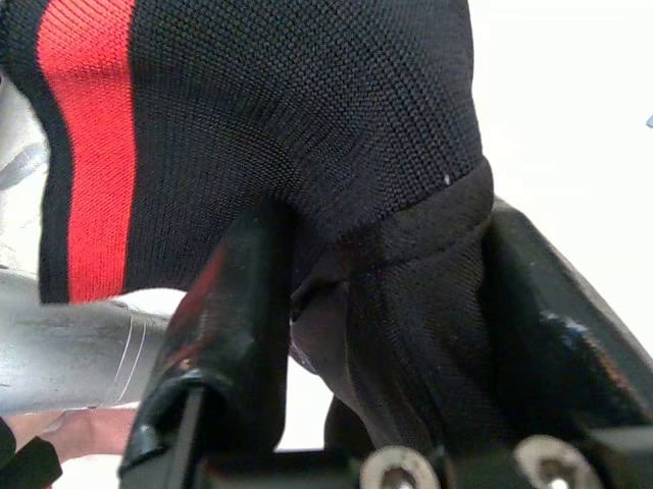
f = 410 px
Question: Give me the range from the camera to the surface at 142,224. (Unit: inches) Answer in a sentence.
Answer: Looking through the camera, the surface at 142,224 is about 3.8 inches away.

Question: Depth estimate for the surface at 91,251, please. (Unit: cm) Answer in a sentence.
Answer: From where the picture was taken, the surface at 91,251 is about 9.7 centimeters away.

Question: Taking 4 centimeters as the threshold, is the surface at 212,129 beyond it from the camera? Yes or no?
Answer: Yes

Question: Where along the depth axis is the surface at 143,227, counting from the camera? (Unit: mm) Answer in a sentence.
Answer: The range from the camera to the surface at 143,227 is 97 millimeters.

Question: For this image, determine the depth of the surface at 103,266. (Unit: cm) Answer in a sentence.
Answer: The estimated depth of the surface at 103,266 from the camera is 9.9 centimeters.

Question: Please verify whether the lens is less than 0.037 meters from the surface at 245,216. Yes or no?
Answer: No

